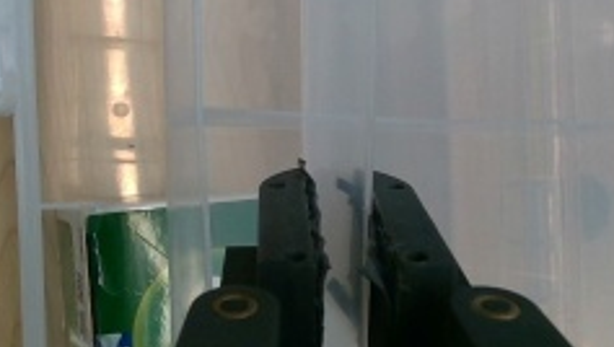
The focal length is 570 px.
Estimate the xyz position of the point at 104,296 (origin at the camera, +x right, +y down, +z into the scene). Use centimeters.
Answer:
(-6.1, 3.7, 16.6)

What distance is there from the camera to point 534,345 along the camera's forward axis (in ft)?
0.22

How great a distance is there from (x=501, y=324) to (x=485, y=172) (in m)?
0.14

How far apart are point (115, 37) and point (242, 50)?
0.186 ft

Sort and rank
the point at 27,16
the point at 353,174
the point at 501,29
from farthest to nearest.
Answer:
the point at 501,29, the point at 27,16, the point at 353,174

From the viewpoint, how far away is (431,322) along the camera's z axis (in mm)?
80

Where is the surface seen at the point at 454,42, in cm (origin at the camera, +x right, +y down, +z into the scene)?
(5.1, -4.6, 19.9)

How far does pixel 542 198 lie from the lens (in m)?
0.22

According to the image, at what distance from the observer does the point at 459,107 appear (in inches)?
7.87

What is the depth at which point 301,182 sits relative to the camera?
110 mm

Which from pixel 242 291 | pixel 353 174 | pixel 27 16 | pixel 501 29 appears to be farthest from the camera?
pixel 501 29

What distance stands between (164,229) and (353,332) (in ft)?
0.28

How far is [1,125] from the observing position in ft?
0.73

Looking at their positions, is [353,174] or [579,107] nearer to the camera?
[353,174]

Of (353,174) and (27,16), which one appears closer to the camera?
(353,174)

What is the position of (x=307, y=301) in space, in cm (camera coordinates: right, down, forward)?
(0.0, 1.9, 8.1)

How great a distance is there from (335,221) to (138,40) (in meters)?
0.18

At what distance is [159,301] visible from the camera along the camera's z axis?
0.565 feet

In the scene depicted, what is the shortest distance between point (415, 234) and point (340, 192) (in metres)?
0.03

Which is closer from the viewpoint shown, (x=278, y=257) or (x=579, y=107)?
(x=278, y=257)

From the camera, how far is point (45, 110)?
0.23 metres

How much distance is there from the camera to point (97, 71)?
24.3 centimetres

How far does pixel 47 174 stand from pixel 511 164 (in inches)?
7.29
